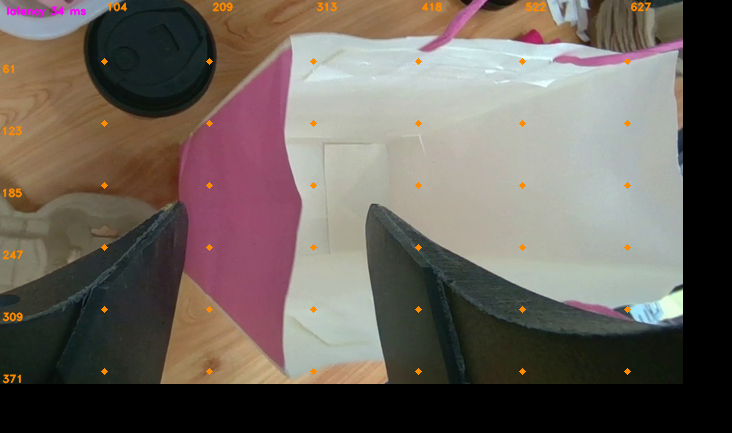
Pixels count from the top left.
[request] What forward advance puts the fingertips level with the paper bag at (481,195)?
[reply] 10.5 cm
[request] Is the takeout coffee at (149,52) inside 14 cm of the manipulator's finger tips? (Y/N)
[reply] N
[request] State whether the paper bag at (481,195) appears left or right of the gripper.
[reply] Right
